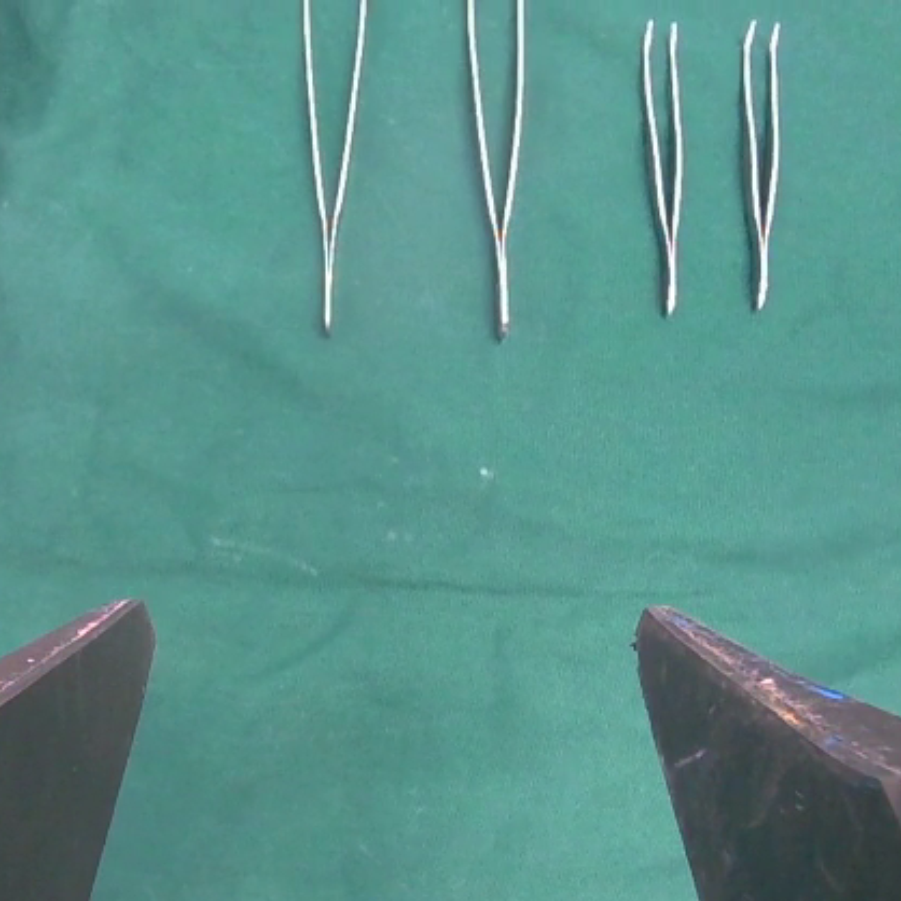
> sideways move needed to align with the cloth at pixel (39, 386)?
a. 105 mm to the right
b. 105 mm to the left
b
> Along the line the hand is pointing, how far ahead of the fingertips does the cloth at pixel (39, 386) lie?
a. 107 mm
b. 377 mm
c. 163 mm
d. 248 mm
a
